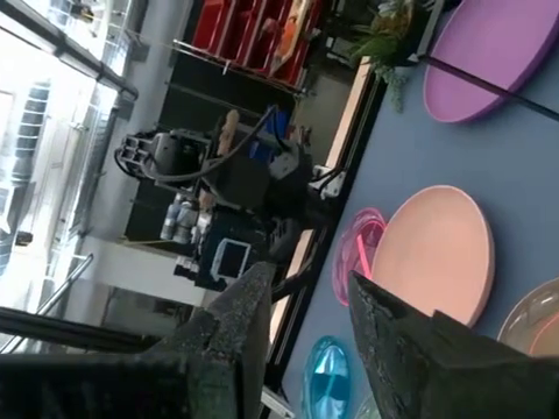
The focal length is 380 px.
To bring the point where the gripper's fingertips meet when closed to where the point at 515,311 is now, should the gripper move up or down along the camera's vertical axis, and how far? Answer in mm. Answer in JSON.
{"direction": "down", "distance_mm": 67}

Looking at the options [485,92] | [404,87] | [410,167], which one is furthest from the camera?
[404,87]

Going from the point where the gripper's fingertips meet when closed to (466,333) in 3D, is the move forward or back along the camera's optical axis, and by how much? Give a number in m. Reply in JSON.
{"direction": "back", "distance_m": 0.042}

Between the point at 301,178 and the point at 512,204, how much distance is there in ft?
0.82

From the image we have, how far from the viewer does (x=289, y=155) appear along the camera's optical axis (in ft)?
1.71

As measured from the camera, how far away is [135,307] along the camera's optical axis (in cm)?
420.7

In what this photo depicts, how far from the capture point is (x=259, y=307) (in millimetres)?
79

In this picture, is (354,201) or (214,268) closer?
(354,201)

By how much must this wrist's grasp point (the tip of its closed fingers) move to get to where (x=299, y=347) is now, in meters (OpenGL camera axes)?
(0.032, -0.251, -0.632)

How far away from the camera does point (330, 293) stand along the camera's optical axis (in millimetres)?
682

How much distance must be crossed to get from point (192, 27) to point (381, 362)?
4.41m

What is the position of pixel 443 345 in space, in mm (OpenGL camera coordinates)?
(27, -22, -62)

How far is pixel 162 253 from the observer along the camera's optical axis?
4.16 m

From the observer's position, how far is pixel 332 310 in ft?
2.15

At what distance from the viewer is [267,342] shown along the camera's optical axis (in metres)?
0.10

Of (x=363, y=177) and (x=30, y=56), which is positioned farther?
(x=30, y=56)

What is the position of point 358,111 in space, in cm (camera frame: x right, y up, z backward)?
(15.8, 19.8, -76.9)

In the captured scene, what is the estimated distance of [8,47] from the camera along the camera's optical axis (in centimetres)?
311.8

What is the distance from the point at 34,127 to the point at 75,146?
388 mm

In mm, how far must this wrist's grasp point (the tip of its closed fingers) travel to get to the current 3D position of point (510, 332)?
303

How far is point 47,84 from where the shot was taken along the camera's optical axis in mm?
3445

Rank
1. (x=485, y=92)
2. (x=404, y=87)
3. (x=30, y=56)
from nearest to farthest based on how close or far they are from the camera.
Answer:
1. (x=485, y=92)
2. (x=404, y=87)
3. (x=30, y=56)

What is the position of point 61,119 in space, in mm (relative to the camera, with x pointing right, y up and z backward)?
(-2112, 872, -3587)

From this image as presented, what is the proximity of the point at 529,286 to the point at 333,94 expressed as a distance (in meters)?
3.25

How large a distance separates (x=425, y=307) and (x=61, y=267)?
421.8 cm

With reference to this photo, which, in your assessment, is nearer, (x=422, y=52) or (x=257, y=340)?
(x=257, y=340)

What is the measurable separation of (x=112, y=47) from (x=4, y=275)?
2483mm
